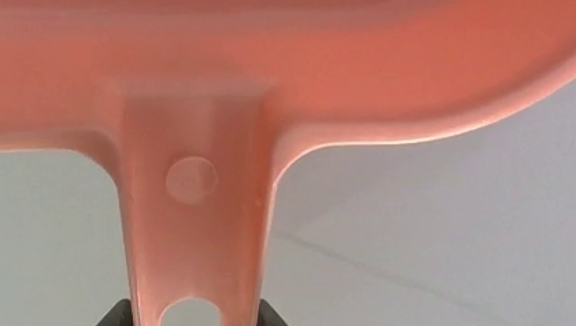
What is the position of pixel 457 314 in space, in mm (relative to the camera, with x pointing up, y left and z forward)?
(-41, -45, 166)

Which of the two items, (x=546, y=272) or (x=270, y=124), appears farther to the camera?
(x=546, y=272)

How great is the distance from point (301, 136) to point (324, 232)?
0.07m

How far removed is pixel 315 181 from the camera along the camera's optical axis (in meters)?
0.17

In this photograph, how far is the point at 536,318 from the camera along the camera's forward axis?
0.539ft

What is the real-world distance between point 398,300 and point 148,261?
85 mm

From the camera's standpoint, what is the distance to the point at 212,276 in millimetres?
108

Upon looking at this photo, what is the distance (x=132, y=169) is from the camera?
0.317 ft

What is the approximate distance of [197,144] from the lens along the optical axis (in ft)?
0.32

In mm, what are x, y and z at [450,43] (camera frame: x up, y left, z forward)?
(18, -25, 100)

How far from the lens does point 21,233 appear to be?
0.598 ft

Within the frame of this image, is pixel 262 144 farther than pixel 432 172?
No

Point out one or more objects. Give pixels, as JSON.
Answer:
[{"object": "dustpan", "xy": [186, 11]}]

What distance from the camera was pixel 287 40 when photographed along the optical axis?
0.328ft

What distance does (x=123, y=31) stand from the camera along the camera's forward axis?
0.10 meters

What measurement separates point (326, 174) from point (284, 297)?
3.6cm

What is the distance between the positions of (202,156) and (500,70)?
47mm
